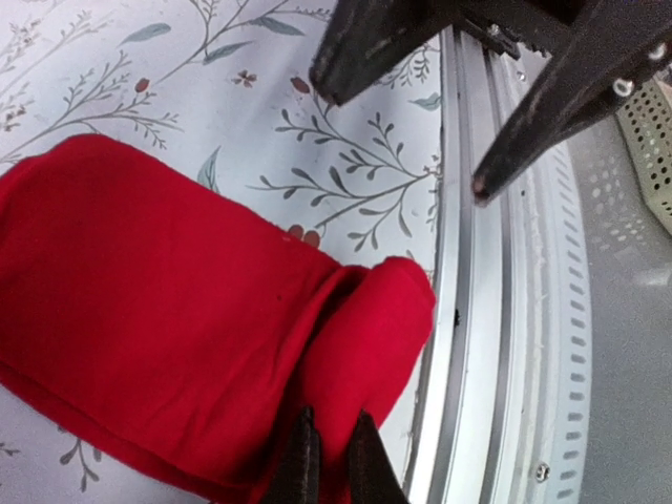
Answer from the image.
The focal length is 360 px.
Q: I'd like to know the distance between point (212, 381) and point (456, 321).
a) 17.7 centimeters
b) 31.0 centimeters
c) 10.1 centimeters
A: c
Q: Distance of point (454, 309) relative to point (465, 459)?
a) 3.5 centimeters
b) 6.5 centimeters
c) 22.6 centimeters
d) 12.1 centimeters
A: b
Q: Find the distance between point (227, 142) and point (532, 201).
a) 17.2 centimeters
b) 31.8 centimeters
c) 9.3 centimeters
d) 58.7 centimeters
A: a
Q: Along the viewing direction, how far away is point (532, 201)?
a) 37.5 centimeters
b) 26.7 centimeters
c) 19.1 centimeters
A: c
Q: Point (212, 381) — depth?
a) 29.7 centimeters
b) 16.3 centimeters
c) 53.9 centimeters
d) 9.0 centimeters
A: d
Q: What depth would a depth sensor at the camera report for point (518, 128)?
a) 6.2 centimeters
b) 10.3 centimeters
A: a
